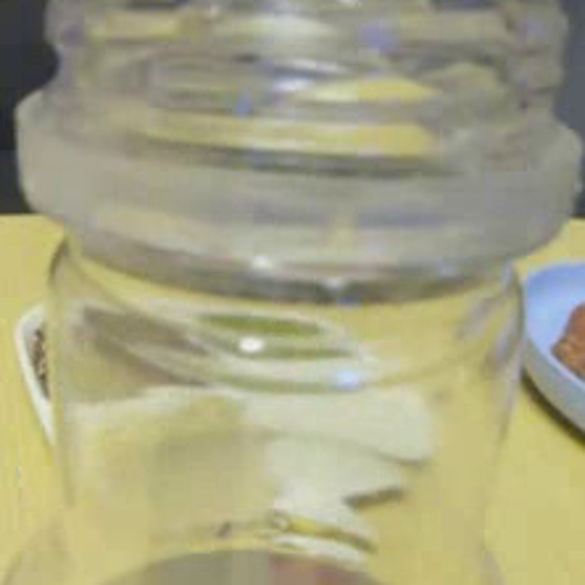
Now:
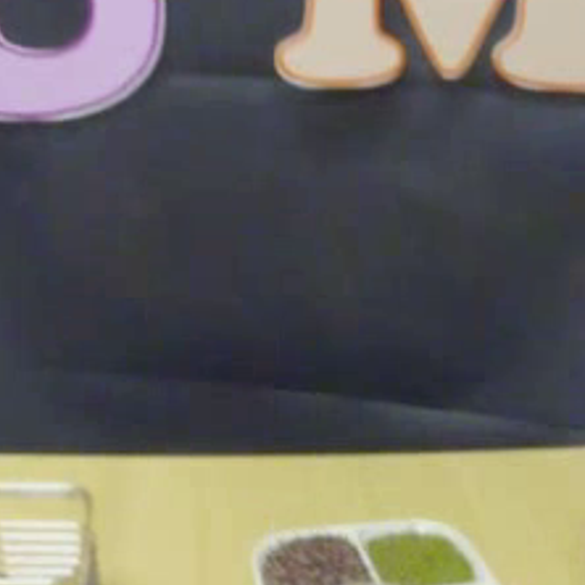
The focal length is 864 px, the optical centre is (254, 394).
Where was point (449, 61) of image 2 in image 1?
out of view
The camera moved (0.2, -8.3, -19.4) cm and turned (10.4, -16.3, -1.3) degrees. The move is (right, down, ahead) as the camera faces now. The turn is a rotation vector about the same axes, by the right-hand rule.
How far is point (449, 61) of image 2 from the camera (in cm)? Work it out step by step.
In image 1: out of view, so can't triangulate
Depth ≈ 71.5 cm
